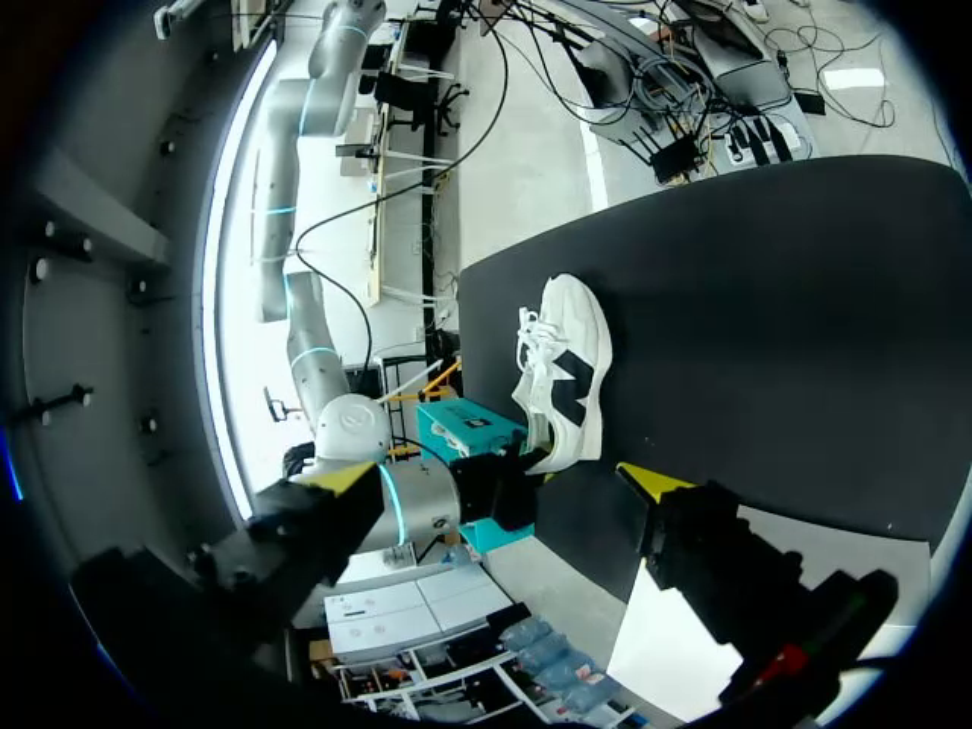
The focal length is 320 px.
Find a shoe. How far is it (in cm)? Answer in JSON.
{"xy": [565, 353], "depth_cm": 43.4}
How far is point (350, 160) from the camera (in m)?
2.861
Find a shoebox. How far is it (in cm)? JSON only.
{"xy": [457, 429], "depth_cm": 71.9}
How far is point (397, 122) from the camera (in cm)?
255.9
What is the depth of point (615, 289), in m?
0.452
